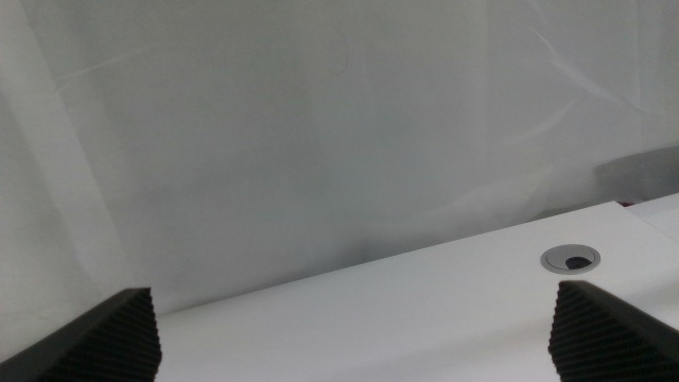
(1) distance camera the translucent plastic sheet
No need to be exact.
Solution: 566 mm
